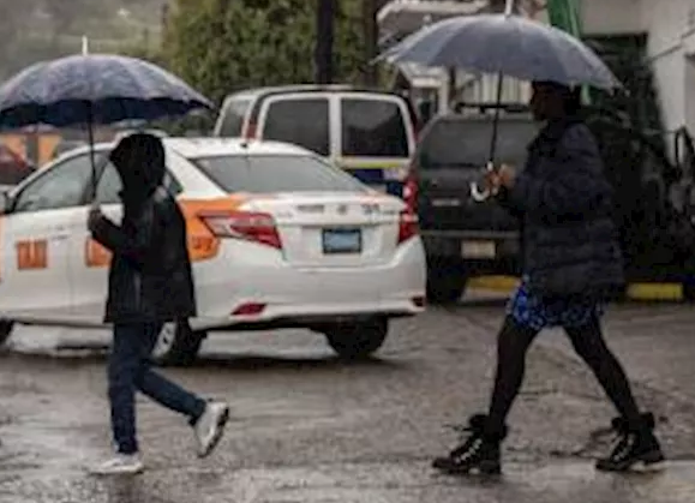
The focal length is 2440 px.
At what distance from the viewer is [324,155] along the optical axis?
83.8ft

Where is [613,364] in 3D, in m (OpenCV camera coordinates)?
(1.20, 0.51, 11.02)

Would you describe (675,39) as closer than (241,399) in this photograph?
No

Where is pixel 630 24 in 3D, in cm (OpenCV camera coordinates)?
(331, -265, 2836)

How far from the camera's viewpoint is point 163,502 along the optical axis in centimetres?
1006

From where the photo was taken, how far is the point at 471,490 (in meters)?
10.4

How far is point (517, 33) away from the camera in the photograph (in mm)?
11249

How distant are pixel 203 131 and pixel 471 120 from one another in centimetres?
2173

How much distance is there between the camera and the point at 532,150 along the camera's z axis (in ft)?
35.7

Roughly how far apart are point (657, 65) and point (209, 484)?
56.3 feet

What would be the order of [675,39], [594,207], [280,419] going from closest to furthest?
[594,207]
[280,419]
[675,39]

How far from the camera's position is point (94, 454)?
1176 centimetres

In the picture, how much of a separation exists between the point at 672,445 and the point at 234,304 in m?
4.61

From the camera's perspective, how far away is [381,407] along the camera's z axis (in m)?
13.9

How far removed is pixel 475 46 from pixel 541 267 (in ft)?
3.95

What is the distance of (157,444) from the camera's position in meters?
12.1

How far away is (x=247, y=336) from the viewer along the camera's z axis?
18.8 meters

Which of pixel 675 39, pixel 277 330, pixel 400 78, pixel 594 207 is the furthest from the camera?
pixel 400 78

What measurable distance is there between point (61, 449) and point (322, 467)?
4.85 ft

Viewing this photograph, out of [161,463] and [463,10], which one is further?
[463,10]

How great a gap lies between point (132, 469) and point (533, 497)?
1885 millimetres

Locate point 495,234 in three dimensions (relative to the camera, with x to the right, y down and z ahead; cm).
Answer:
(134, -15, 2218)

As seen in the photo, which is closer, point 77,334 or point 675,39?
point 77,334
